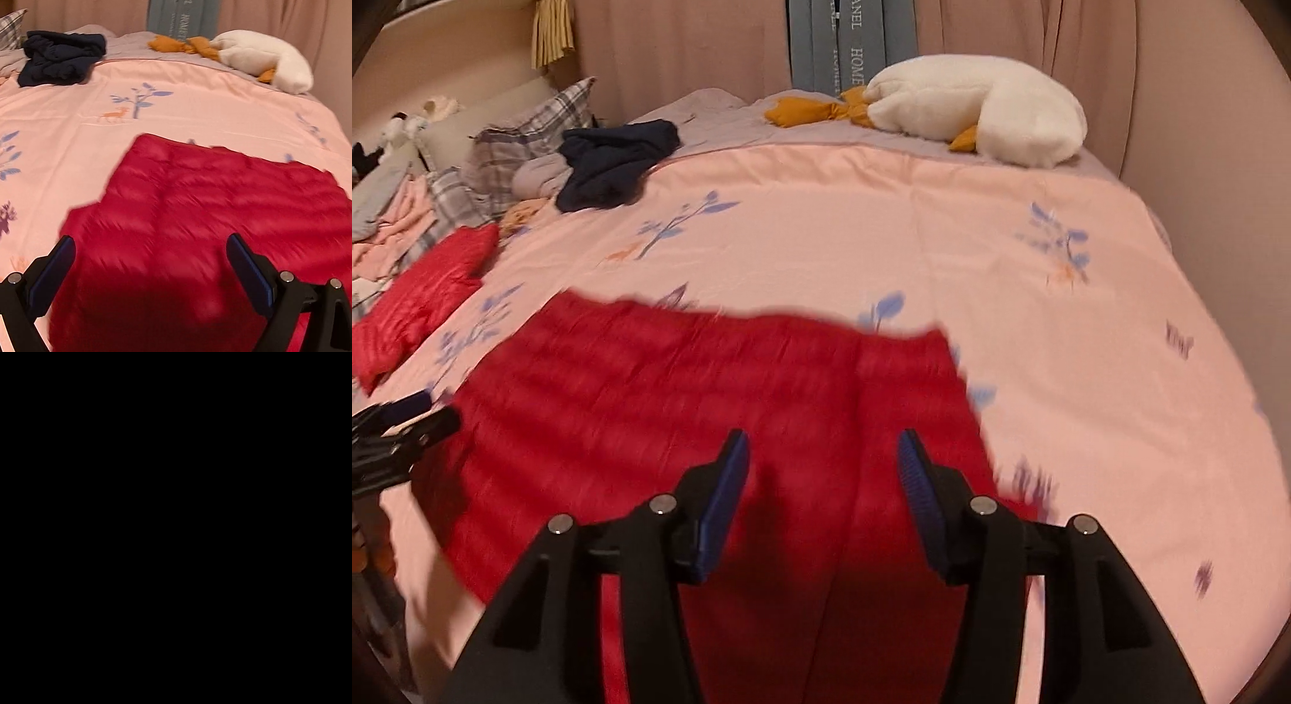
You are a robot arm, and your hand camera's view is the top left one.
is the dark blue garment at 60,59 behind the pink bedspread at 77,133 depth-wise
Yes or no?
Yes
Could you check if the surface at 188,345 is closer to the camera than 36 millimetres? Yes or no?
No
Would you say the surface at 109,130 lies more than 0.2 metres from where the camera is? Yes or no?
Yes
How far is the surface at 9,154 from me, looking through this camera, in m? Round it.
Approx. 0.26 metres
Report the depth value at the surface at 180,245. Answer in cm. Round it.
Approx. 13 centimetres
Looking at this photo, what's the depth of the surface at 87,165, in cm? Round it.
Approx. 28 centimetres
